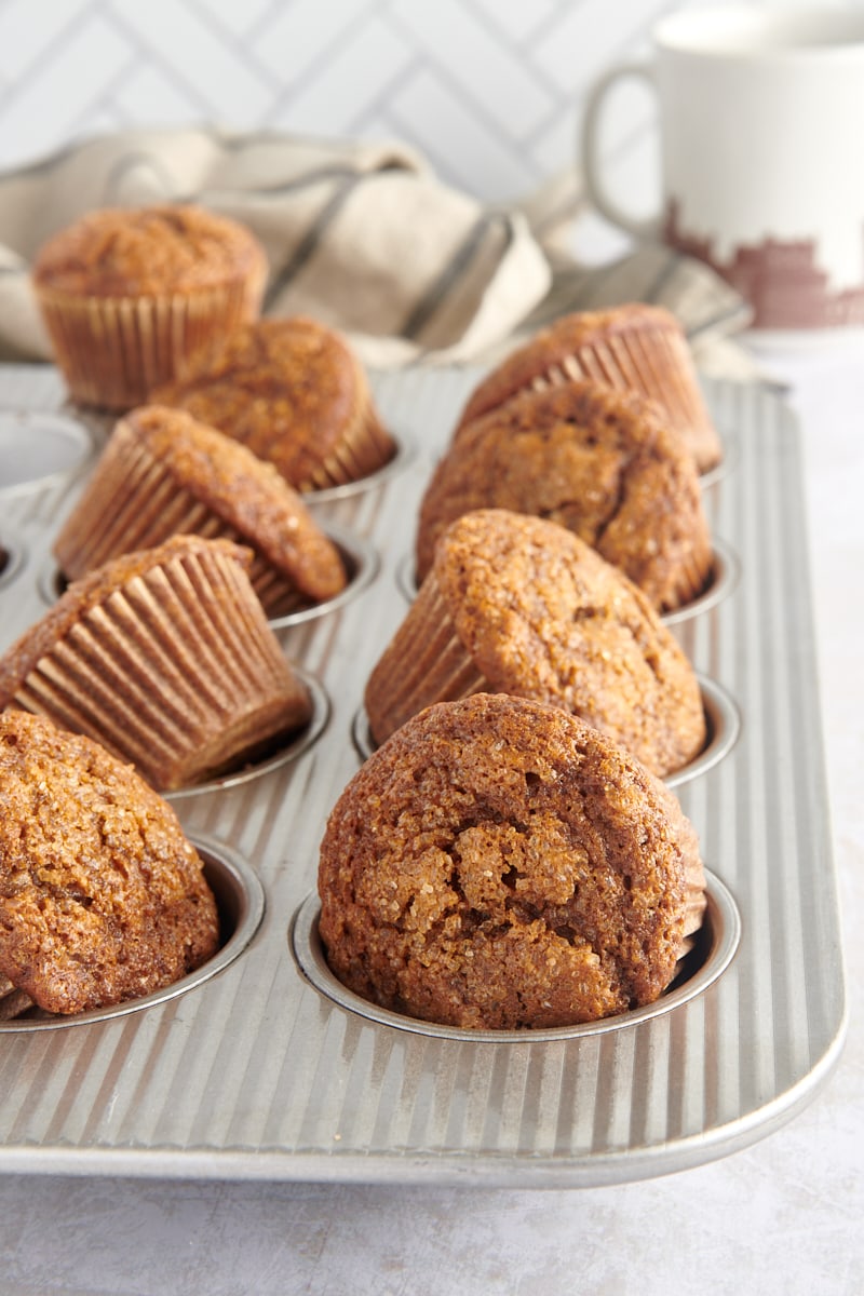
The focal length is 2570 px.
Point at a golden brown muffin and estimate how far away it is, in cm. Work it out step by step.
Location: (505, 873)
Edges: (322, 856), (702, 886)
Span in the image = sqrt((702 - 322)^2 + (886 - 856)^2) = 381 px
True span: about 7.0 cm
Depth = focal length * true span / span in the image = 2570 * 7.0 / 381 = 47.2 cm
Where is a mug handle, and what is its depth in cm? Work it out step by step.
Location: (593, 151)
Edges: (609, 69), (616, 225)
Span in the image = sqrt((616 - 609)^2 + (225 - 69)^2) = 156 px
True span: about 5.5 cm
Depth = focal length * true span / span in the image = 2570 * 5.5 / 156 = 90.6 cm
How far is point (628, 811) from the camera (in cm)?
46.7
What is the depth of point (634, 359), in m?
0.670
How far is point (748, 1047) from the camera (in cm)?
46.1
